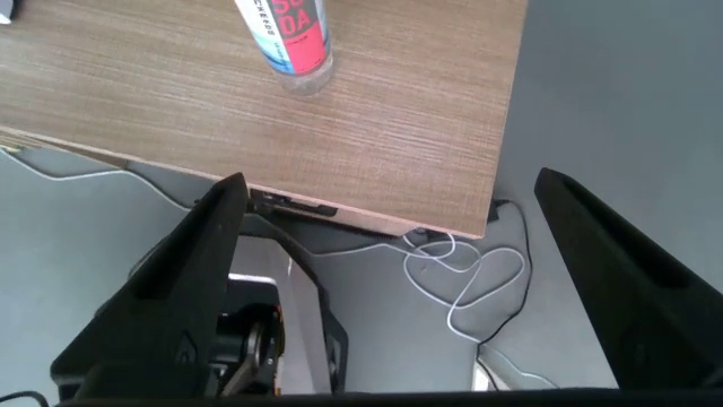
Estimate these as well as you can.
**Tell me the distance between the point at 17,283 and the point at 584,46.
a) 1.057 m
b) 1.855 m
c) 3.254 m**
b) 1.855 m

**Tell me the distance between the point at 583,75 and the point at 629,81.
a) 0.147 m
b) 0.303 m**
a) 0.147 m

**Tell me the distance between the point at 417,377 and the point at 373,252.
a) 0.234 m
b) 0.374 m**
b) 0.374 m

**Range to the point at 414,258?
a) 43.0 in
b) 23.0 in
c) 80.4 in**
a) 43.0 in

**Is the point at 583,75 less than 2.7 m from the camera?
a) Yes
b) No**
a) Yes

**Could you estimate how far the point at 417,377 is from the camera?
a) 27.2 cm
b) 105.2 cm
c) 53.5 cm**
b) 105.2 cm

